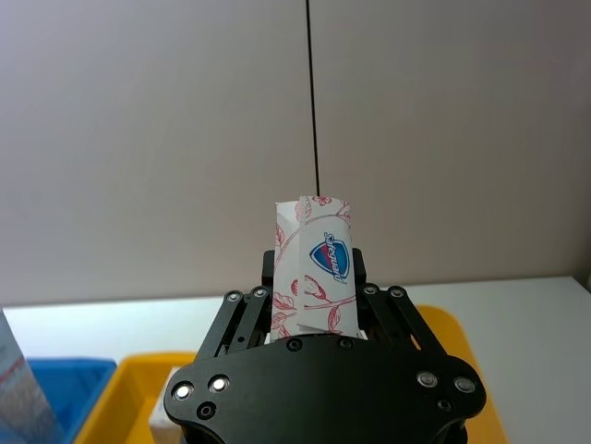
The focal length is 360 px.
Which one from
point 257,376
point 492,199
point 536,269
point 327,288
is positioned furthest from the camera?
point 536,269

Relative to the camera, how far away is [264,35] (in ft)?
1.43

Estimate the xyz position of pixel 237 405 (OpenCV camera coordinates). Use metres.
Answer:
(-0.016, 0.051, 0.099)

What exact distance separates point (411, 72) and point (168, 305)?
51.2cm

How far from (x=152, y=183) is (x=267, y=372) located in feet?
1.55

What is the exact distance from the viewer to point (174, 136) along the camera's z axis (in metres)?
0.49

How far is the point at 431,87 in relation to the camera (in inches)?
17.77

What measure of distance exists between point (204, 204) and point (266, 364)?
0.45 m

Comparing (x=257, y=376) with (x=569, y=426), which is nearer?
(x=257, y=376)

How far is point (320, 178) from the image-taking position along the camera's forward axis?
1.701 ft

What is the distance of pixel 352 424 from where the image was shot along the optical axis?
9.3cm

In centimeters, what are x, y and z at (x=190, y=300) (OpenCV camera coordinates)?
(-18.3, 13.6, 62.2)

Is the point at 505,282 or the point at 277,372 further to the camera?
the point at 505,282

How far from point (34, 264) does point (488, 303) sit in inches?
28.97

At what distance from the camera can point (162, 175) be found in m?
0.52

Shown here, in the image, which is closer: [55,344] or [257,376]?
[257,376]

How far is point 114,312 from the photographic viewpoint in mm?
606

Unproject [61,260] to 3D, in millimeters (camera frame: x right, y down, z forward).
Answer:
(-388, 65, 592)

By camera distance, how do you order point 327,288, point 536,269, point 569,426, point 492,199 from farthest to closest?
point 536,269 → point 492,199 → point 569,426 → point 327,288

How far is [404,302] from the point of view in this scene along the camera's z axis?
145 mm

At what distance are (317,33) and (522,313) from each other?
0.49 m

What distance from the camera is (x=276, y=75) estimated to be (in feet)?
1.49

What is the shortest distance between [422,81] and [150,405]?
20.63 inches
